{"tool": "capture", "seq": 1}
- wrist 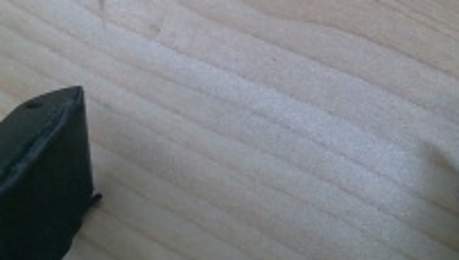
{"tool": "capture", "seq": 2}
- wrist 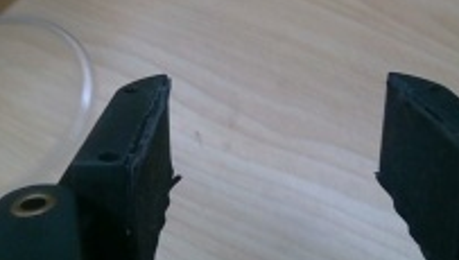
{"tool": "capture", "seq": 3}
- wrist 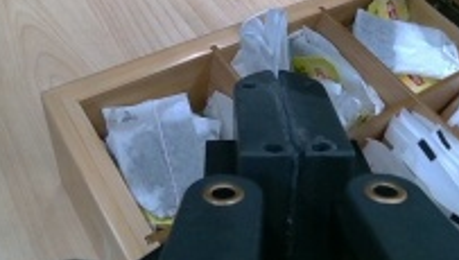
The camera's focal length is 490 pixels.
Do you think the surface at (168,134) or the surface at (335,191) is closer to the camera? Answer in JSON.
{"answer": "surface at (335,191)"}
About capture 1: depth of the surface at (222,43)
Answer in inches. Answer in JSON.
{"answer_in": 4.7}
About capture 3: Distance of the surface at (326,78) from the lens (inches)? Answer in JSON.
{"answer_in": 9.5}
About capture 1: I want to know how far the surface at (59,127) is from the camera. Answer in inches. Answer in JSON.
{"answer_in": 3.1}
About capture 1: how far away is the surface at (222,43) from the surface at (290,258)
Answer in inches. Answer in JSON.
{"answer_in": 2.1}
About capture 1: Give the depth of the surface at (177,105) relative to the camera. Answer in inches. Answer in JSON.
{"answer_in": 4.5}
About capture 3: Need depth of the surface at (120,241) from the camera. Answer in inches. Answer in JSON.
{"answer_in": 6.8}
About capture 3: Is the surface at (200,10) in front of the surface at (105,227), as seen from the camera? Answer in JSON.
{"answer": false}
